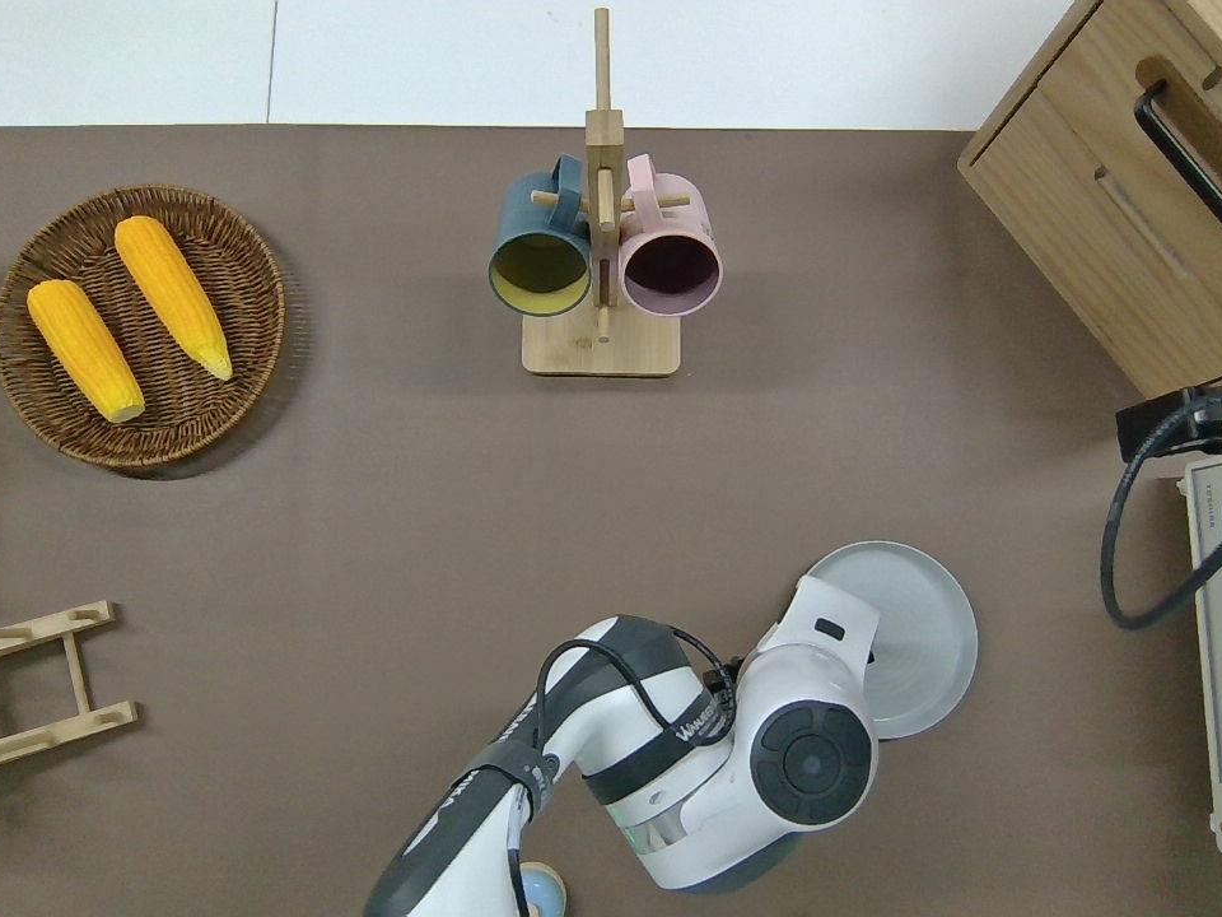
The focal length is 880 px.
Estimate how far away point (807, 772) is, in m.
0.493
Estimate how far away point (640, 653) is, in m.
0.550
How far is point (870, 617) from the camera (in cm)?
64.3
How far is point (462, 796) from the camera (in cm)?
46.8
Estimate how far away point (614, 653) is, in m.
0.545
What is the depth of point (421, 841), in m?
0.446
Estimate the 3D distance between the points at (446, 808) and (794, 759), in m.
0.192
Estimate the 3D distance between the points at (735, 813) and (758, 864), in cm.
5.2
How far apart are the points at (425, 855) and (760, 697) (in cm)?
20.8
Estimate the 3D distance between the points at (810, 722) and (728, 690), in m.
0.254
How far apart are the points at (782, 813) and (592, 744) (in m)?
0.121
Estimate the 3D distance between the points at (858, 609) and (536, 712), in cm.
25.8
